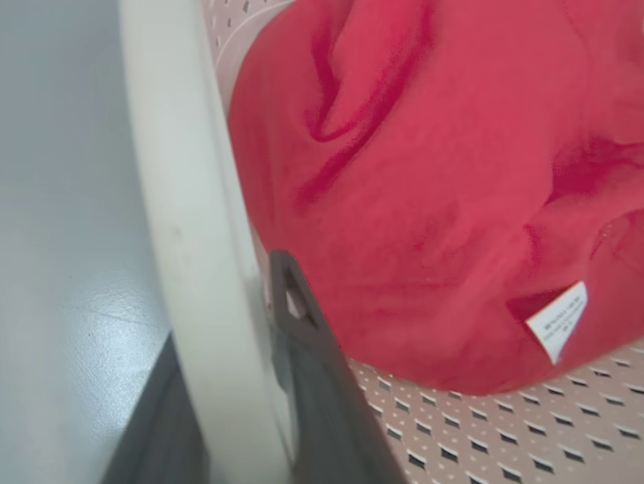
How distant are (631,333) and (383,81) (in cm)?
15.9

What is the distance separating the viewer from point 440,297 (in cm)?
15.7

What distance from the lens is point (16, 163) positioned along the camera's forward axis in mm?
194

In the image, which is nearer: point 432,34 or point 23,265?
point 432,34

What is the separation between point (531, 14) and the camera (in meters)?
0.15

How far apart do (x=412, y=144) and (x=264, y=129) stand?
2.02 inches

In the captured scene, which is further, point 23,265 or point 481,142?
point 23,265

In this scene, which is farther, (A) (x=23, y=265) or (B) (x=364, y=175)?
(A) (x=23, y=265)

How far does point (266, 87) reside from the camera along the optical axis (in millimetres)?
150

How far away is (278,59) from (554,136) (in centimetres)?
9.9

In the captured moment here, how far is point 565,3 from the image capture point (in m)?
0.15

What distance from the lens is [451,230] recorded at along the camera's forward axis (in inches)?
5.76

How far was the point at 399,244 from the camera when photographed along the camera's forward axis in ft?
0.50

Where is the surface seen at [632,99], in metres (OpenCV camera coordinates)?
(0.120, -0.056, 0.178)

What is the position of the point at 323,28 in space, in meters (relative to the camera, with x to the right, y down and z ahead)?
(0.001, -0.077, 0.150)

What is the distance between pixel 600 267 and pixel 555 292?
0.138 ft

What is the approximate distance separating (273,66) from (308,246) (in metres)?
0.07

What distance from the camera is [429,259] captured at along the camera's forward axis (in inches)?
5.97

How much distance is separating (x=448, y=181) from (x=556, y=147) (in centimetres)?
4.6

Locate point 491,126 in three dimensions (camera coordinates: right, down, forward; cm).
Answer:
(5.4, -3.7, 14.3)

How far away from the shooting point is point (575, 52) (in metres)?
0.15
